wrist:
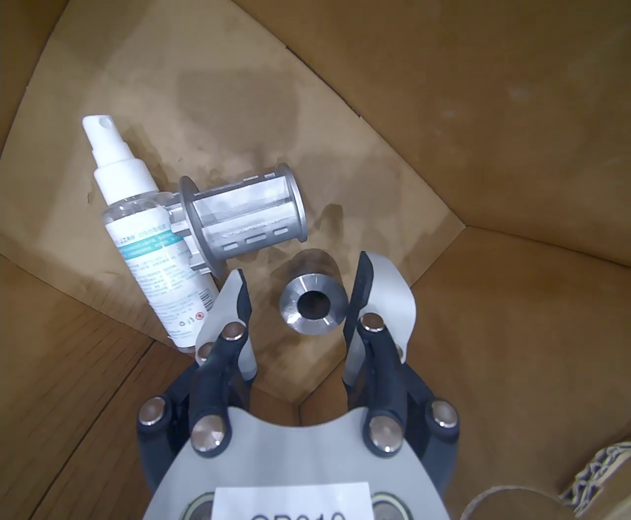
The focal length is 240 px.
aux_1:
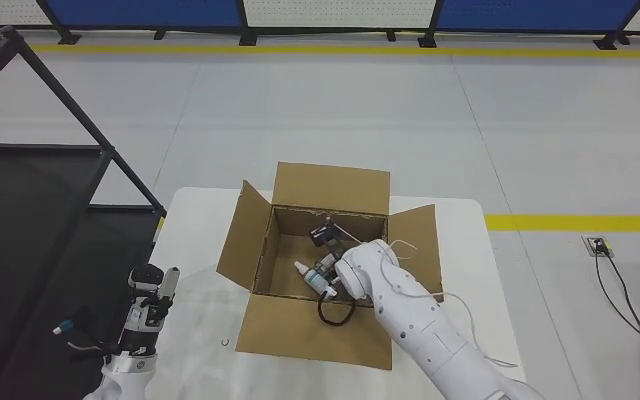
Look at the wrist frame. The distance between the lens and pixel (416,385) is 76mm.
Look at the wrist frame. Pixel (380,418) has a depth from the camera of 64mm.
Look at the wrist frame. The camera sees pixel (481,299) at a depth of 152mm.
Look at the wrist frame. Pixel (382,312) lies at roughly 92mm from the camera.
